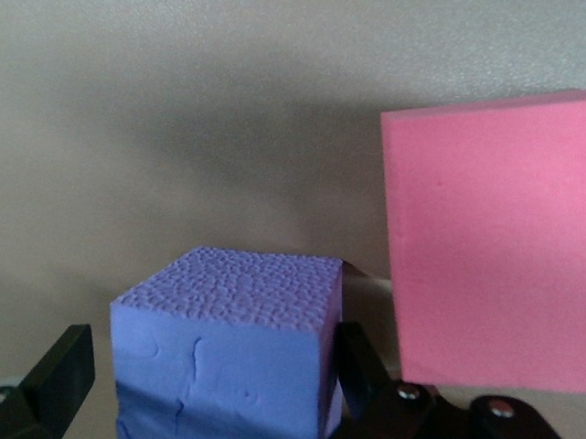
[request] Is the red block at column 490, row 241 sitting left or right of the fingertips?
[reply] Right
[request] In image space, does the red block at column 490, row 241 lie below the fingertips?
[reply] No
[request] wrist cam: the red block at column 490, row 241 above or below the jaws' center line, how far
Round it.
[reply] Up 0.05 m
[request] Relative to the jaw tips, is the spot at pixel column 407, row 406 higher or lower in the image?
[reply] Lower
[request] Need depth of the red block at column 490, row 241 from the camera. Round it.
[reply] 0.09 m
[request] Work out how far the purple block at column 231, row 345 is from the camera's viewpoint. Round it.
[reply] 0.11 m
